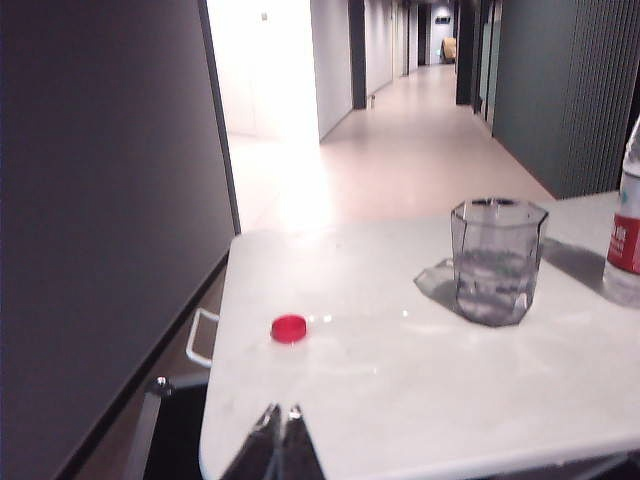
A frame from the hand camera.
From the camera, how far is the spot at 2,180 (feet)? roughly 3.4 feet
Of the two, the spot at 269,97 and the spot at 200,56, which one is farther back? the spot at 269,97
Can you tell how far the spot at 583,93 is from the camera (feet)? roughly 9.2 feet
If I'm looking through this camera, how far away is the spot at 443,119 (feet)? roughly 18.7 feet
